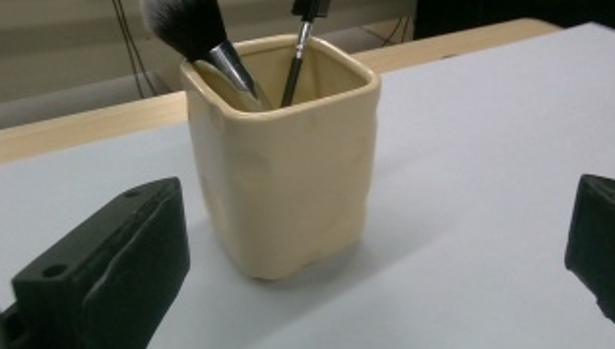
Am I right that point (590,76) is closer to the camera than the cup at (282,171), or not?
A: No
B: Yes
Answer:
A
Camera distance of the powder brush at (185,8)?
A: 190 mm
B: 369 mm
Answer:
A
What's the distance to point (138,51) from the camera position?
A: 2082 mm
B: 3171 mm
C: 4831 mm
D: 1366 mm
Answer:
D
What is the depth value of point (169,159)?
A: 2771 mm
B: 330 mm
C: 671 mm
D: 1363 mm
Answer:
B
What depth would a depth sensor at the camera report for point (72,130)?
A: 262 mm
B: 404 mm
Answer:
B
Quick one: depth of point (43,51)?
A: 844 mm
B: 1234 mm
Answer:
B
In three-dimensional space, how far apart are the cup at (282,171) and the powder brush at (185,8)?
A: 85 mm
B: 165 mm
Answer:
A
